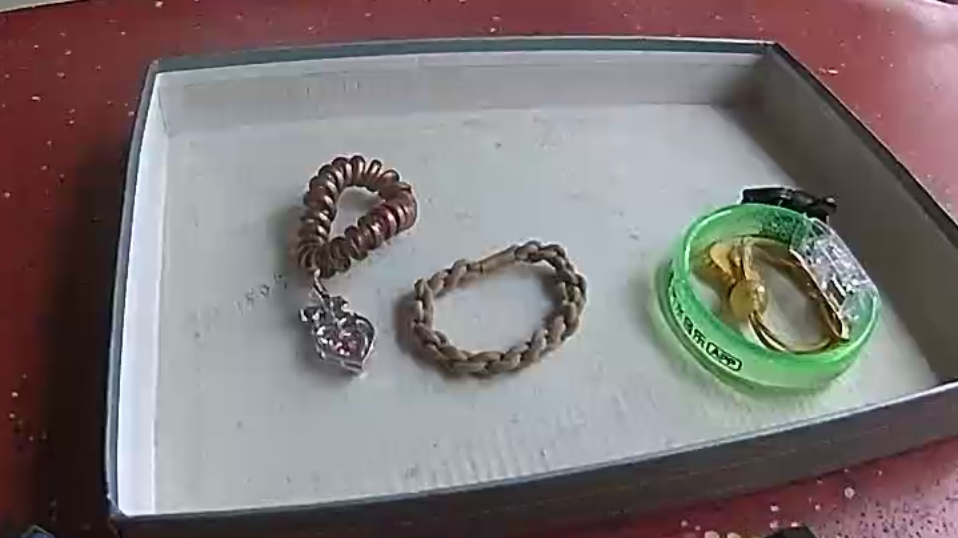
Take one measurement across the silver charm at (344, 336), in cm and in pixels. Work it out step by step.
Physical size ≈ 2.6 cm
Opposite edges: (300, 309), (370, 353)
Size in pixels = √((370 − 300)² + (353 − 309)²) = 83 px
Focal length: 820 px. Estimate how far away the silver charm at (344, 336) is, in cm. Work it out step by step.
Distance = focal length × physical size / size in pixels = 820 × 2.6 / 83 = 25.7 cm
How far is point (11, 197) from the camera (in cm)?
30.9
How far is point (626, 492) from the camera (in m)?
0.195
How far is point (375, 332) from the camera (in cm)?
25.5
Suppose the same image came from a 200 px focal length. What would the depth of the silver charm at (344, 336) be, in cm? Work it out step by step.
Distance = focal length × physical size / size in pixels = 200 × 2.6 / 83 = 6.3 cm
